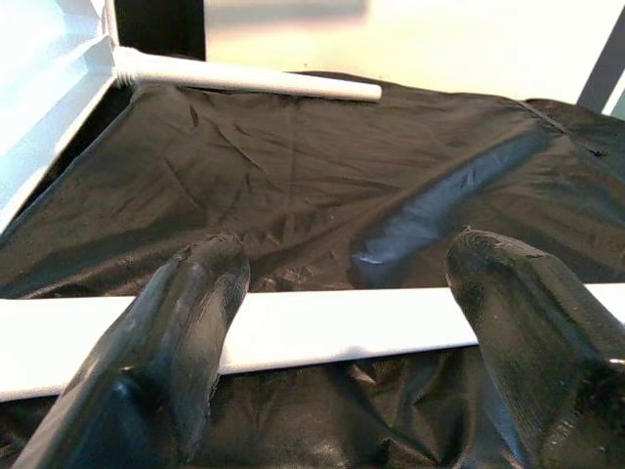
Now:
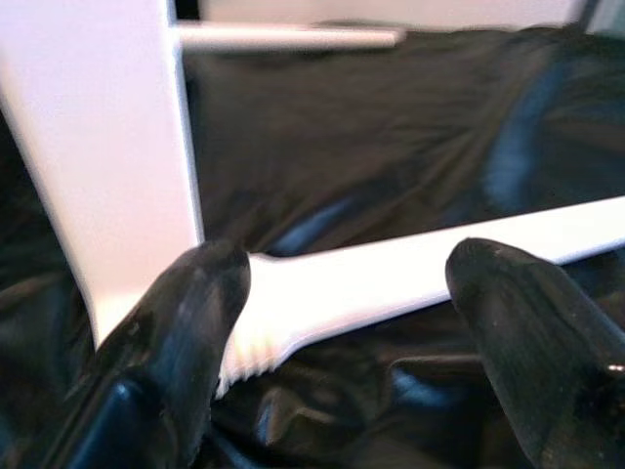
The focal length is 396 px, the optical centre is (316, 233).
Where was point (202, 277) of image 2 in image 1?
on the gripper
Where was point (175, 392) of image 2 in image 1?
on the gripper
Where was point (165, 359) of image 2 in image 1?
on the gripper
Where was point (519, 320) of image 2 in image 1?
on the gripper
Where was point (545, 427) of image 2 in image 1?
on the gripper
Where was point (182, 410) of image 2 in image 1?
on the gripper
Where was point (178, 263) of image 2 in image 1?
on the gripper
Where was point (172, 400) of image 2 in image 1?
on the gripper
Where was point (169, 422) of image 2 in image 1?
on the gripper
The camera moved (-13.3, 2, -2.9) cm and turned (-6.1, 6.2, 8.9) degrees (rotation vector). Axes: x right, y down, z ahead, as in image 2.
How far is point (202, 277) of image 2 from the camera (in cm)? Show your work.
Match in image 1: it moves with the camera, so can't triangulate
Depth by eye ≈ 7.5 cm
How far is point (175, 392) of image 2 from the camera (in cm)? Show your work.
Match in image 1: it moves with the camera, so can't triangulate
Depth by eye ≈ 6.3 cm
